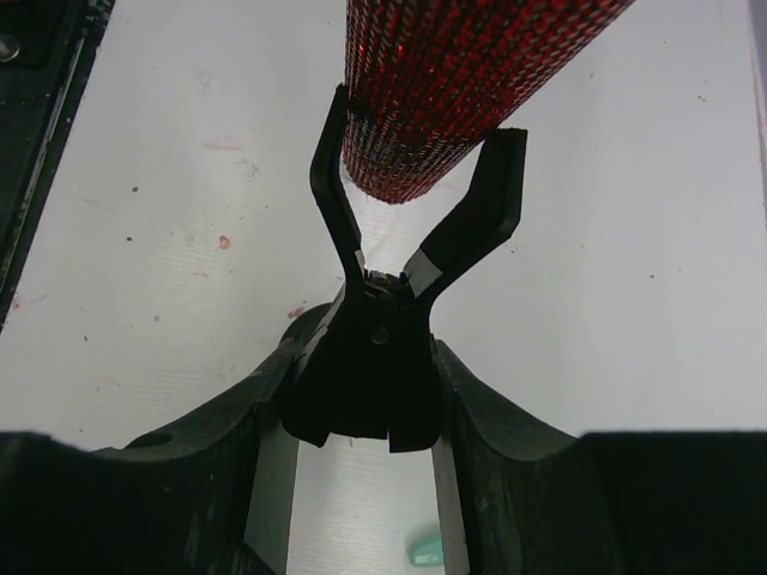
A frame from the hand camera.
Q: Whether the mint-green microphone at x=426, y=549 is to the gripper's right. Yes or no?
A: Yes
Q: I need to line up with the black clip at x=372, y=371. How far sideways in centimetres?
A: right 0.2
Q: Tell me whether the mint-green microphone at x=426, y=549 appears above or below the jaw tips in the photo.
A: Below
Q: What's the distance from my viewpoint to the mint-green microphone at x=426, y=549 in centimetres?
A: 36.0
